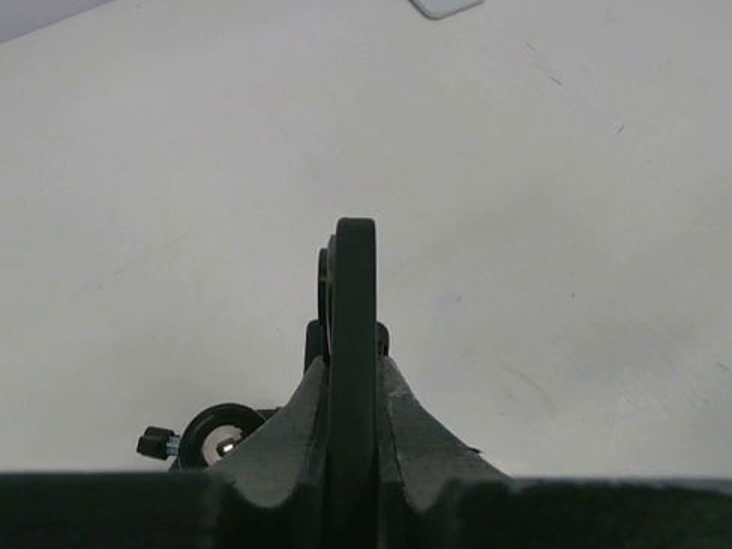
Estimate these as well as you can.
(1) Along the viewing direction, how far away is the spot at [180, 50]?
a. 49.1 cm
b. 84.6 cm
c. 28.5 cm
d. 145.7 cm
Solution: a. 49.1 cm
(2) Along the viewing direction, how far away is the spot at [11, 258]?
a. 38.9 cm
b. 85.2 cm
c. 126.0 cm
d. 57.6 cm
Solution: a. 38.9 cm
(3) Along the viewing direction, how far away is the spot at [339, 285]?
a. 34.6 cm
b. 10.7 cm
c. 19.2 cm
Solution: b. 10.7 cm
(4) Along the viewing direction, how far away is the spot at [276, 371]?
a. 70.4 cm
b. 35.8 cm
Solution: b. 35.8 cm
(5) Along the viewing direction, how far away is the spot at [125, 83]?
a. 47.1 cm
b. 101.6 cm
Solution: a. 47.1 cm
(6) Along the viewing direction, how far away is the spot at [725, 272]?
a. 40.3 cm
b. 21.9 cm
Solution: a. 40.3 cm
